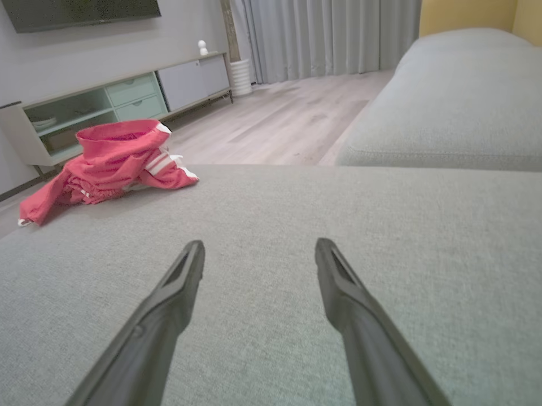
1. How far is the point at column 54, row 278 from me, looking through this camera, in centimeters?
26.9 cm.
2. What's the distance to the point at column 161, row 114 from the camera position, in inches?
That's 91.3 in.
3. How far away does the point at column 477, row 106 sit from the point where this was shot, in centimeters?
I'd say 54.7 cm.
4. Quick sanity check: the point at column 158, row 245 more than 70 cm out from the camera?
no
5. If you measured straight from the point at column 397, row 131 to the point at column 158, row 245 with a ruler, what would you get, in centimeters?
Around 47.6 cm.
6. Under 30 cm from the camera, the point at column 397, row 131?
no
